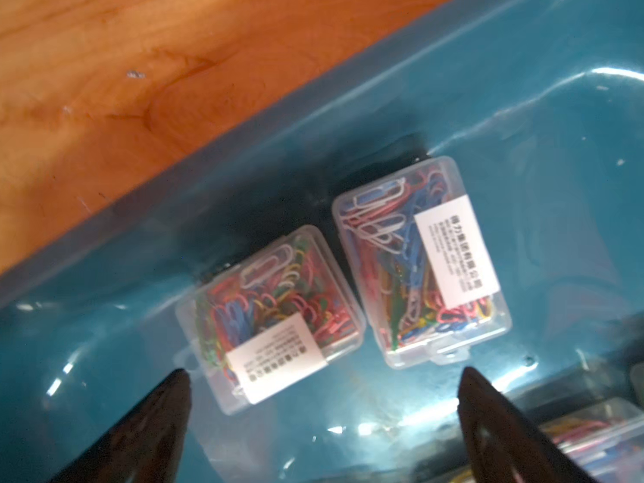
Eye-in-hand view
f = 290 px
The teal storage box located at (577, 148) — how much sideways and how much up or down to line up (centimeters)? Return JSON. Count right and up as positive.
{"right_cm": 10.9, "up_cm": 5.7}

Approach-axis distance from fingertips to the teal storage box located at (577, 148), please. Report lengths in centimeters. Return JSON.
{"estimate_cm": 6.2}

